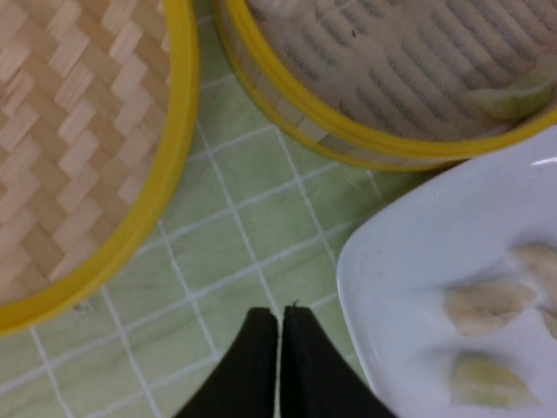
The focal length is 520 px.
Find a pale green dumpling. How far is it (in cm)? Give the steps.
Pixel: (487, 386)
Opposite edges: (451, 377), (526, 386)
Size in pixels = √((526 − 451)² + (386 − 377)²) = 76 px
Physical size ≈ 4.8 cm
Depth = focal length × physical size ÷ size in pixels = 520 × 4.8 ÷ 76 = 32.8 cm
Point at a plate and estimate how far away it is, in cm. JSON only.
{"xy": [546, 192], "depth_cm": 36.4}
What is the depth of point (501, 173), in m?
0.35
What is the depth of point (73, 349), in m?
0.32
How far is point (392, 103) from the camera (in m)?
0.33
